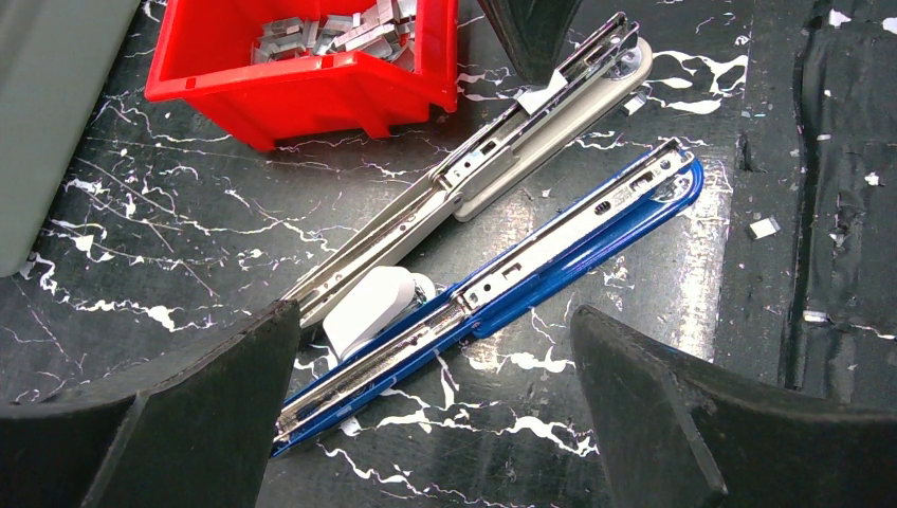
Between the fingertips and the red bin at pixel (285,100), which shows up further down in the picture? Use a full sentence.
In the picture, the fingertips appear further down.
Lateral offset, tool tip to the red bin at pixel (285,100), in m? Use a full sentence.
The side-to-side move that centers the gripper on the red bin is 0.091 m left.
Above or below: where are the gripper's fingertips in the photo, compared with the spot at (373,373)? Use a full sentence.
The gripper's fingertips appear above the spot at (373,373) in the photo.
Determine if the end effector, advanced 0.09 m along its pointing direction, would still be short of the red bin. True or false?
true
